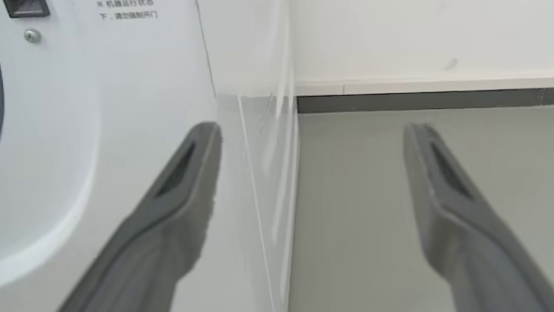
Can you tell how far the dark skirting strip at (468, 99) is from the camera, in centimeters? ~91.5 centimeters
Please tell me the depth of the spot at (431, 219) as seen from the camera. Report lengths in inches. ~3.5 inches
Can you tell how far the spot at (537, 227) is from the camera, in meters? ~0.686 meters
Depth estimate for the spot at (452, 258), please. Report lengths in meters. ~0.084 meters
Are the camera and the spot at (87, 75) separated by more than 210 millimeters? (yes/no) Yes
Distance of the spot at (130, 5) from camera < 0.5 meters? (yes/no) Yes
